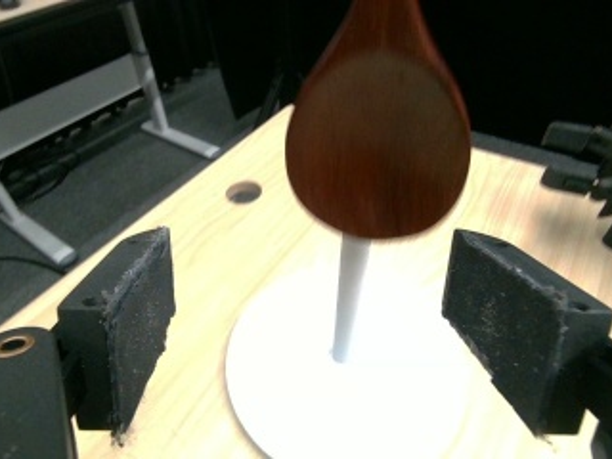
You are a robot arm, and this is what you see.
Does the gap between the lens and pixel [461, 253] exceed 20 centimetres?
1: Yes
2: No
=> 2: No
Pixel [521, 366] is it farther from camera than pixel [257, 284]?
1: No
2: Yes
=> 1: No
How far back is pixel [417, 333] relative to pixel [456, 134], as seen by the camera?
1: 41 centimetres
2: 74 centimetres
3: 22 centimetres
4: 12 centimetres
=> 3: 22 centimetres
Depth reading at pixel [306, 417]?
1: 33 centimetres
2: 17 centimetres
=> 1: 33 centimetres
is the camera less than 500 centimetres away from pixel [148, 48]
1: Yes
2: No
=> 1: Yes
Judging from the image, how far is pixel [148, 48] from pixel [257, 284]?
1: 465 centimetres
2: 959 centimetres
3: 226 centimetres
4: 1975 centimetres
=> 3: 226 centimetres
